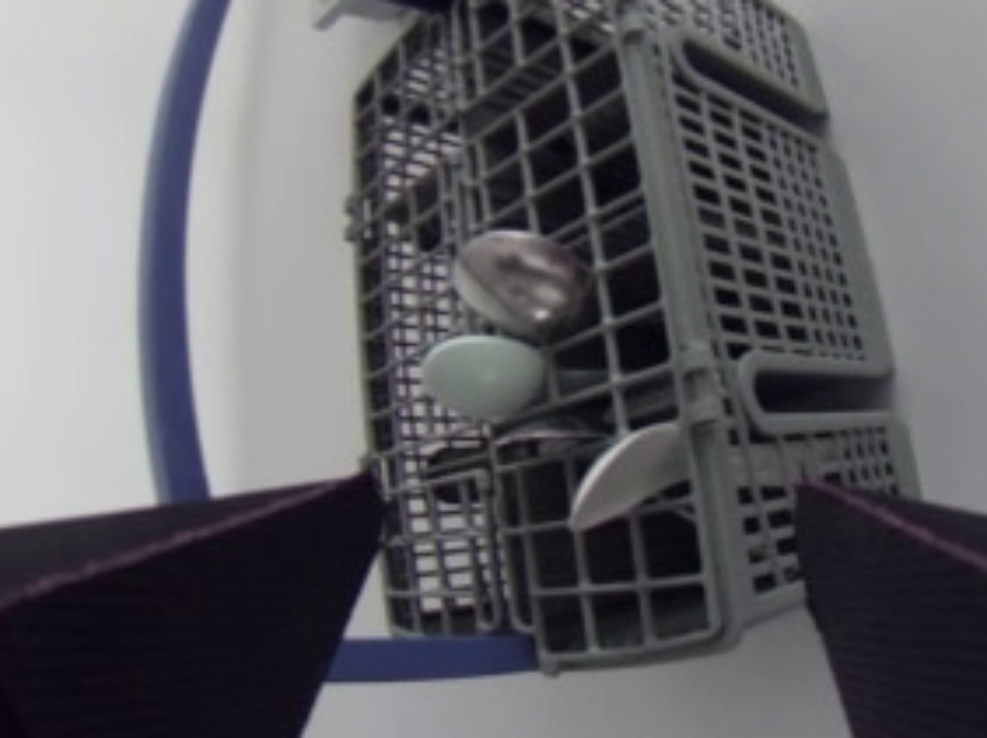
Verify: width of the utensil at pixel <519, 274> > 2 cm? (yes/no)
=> Yes
